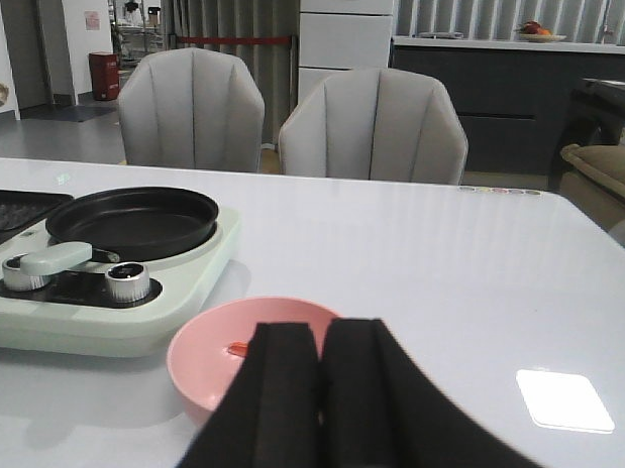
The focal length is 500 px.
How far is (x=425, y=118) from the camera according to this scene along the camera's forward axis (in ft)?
4.11

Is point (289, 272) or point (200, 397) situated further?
point (289, 272)

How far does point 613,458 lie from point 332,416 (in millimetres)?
347

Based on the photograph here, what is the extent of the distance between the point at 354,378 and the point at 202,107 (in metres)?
1.76

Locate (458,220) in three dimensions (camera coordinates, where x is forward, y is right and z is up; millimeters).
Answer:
(738, 216, 20)

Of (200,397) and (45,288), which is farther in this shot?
(45,288)

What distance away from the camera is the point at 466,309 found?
1.681 ft

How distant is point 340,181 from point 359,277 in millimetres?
359

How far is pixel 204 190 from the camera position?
818 mm

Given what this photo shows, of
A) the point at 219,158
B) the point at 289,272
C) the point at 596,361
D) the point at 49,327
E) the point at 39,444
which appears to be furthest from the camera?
the point at 219,158

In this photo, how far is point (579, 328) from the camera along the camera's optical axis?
0.49 metres

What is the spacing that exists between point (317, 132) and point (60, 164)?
0.62 m

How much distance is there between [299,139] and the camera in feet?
4.18

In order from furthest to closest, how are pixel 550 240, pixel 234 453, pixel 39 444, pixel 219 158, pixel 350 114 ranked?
pixel 219 158, pixel 350 114, pixel 550 240, pixel 39 444, pixel 234 453

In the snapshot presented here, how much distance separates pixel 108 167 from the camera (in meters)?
0.91

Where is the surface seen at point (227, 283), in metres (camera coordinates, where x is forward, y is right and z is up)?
(0.536, -0.091, -0.054)

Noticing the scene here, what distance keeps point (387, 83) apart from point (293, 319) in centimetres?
105.5

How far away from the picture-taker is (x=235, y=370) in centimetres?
37.3

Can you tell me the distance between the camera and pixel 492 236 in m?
0.69

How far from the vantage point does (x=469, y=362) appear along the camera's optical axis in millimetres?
432

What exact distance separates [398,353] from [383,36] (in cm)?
314.0

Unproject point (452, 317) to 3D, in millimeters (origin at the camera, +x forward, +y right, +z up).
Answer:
(495, 138, -82)

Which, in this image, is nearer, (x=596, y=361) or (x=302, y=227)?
(x=596, y=361)
